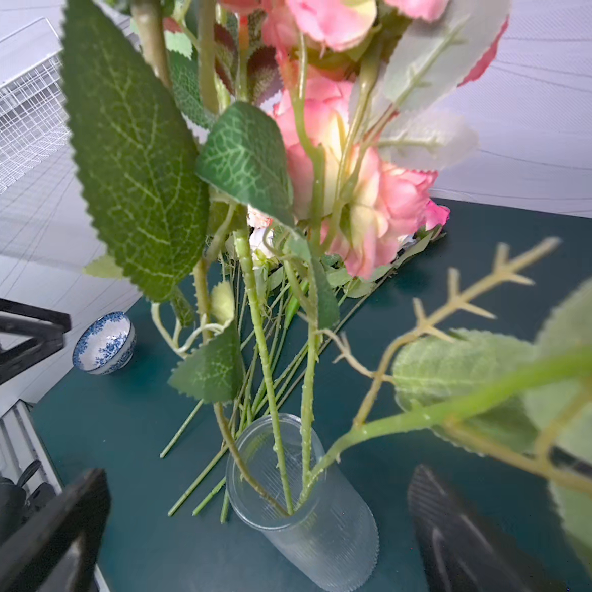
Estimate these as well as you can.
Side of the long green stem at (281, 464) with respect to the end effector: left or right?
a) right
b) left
a

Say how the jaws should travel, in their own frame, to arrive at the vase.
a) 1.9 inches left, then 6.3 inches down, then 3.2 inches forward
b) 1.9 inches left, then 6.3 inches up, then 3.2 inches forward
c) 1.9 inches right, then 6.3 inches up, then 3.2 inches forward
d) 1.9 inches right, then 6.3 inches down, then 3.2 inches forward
d

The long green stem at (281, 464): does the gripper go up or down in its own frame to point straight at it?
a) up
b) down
b

